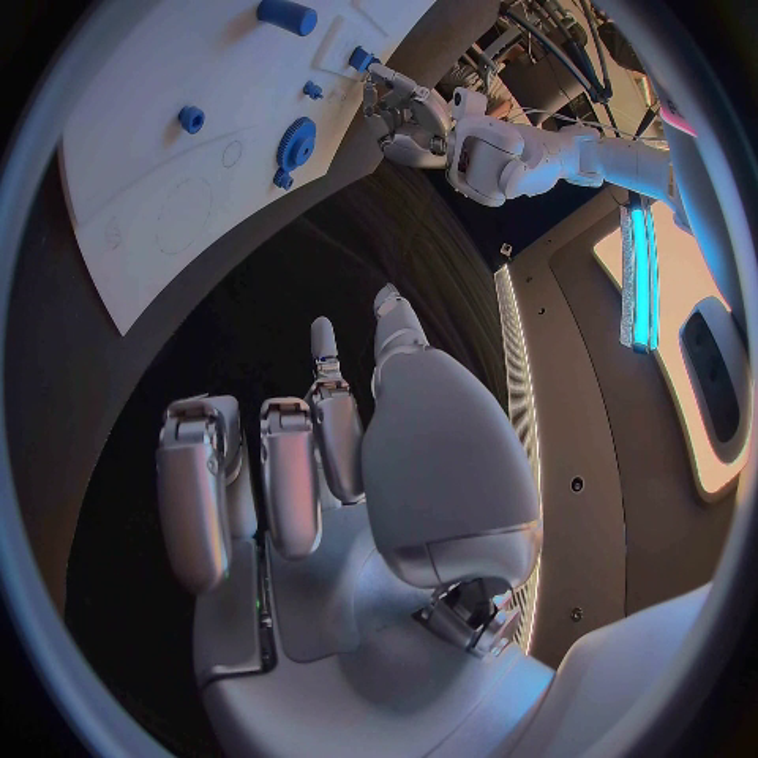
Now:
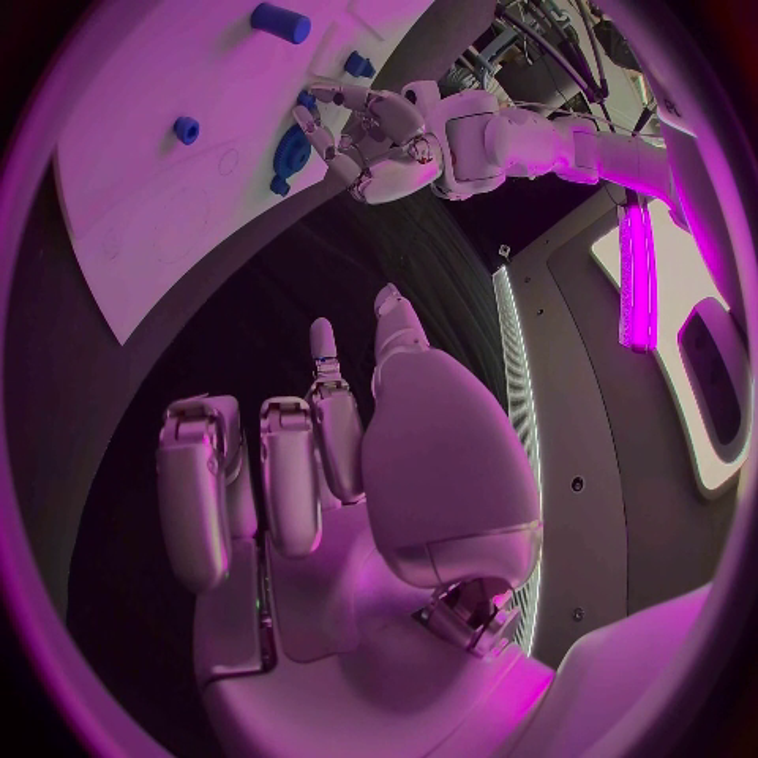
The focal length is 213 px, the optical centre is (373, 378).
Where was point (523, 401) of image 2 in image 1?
[523, 396]
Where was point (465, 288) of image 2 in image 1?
[466, 286]
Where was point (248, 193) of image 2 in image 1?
[252, 185]
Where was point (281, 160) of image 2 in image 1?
[285, 153]
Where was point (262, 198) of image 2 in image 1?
[266, 191]
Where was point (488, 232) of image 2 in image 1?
[490, 231]
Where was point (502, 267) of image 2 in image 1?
[504, 266]
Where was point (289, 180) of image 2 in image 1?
[293, 174]
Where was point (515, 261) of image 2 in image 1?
[517, 260]
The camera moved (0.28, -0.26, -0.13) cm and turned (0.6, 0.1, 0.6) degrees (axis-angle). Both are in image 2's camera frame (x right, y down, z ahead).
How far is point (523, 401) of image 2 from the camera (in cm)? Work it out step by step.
Same point in image 1: (523, 396)
Lens distortion: too large to triangulate
Estimated depth ≈ 169.9 cm
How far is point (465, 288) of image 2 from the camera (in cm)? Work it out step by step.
Same point in image 1: (466, 286)
Lens distortion: too large to triangulate
Estimated depth ≈ 165.2 cm
